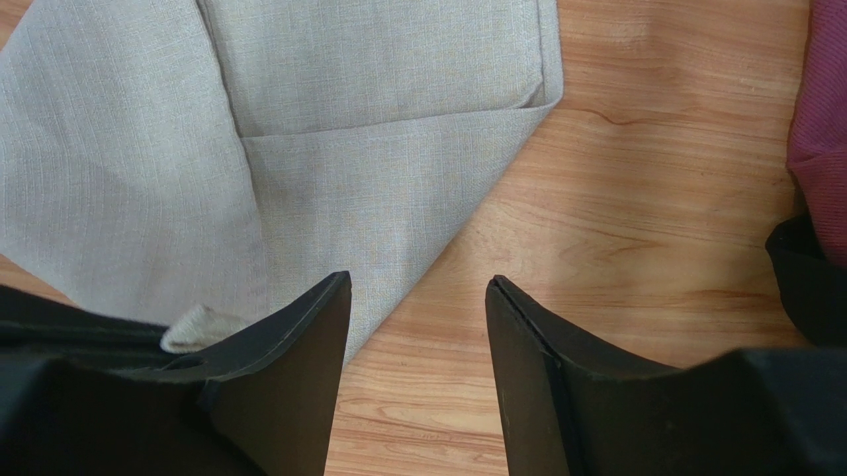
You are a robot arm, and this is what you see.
tool tip to the cloth at <257, 144> along axis: 0.099 metres
the cloth at <257, 144> left or right of hand: left
